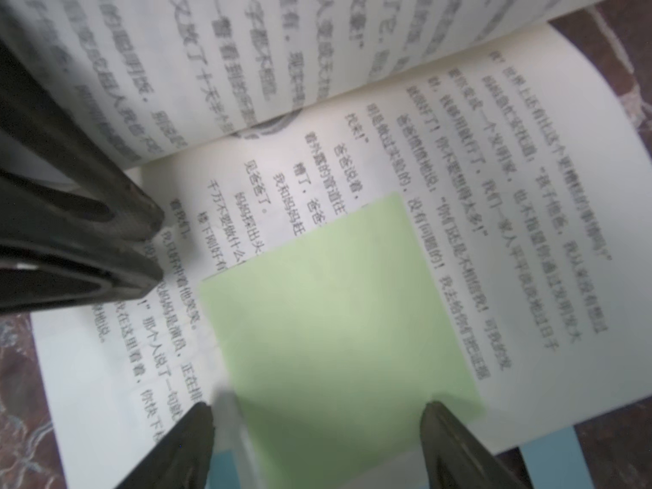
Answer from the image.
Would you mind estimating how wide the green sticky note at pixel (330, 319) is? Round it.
8 cm.
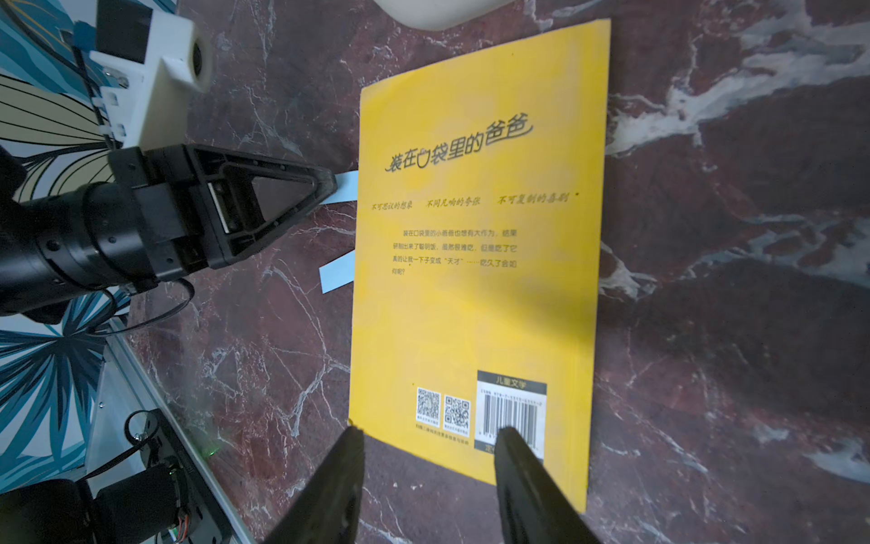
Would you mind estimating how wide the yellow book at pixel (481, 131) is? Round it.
14 cm.
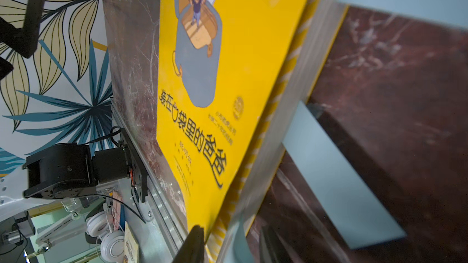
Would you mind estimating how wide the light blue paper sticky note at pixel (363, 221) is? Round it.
2 cm.
